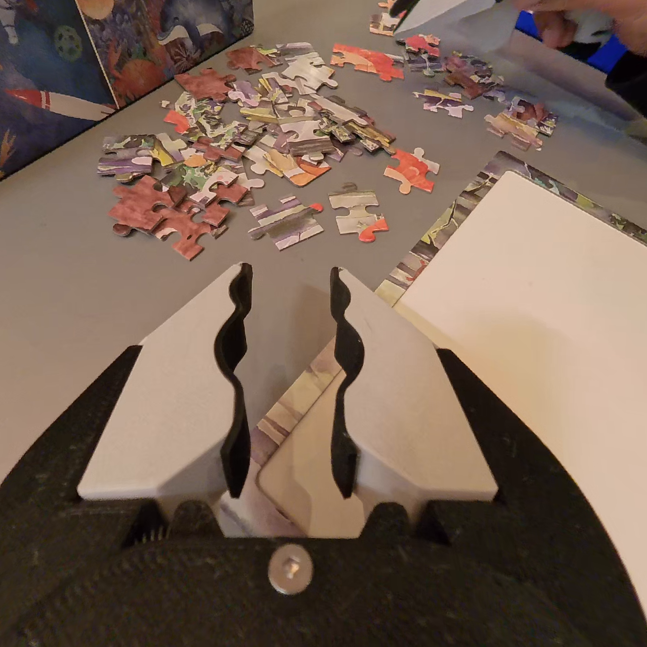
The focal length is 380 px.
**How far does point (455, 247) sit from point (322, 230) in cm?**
8.2 cm

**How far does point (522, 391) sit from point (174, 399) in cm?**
17.7 cm

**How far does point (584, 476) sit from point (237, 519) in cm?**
15.5 cm

